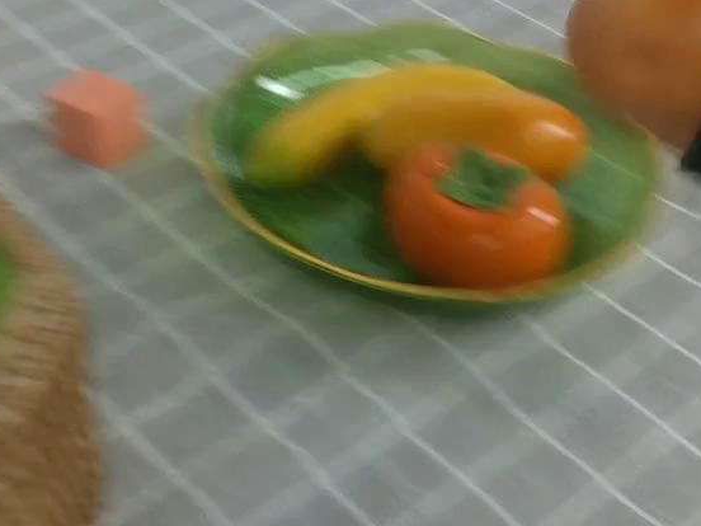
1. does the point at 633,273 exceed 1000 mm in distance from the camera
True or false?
False.
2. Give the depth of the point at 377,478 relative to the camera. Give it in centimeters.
48.9 cm.
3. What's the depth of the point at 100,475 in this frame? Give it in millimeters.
480 mm.
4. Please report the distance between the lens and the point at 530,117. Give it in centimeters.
60.9 cm.
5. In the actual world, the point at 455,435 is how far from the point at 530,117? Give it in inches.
7.5 in.
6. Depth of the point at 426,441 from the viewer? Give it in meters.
0.505 m.
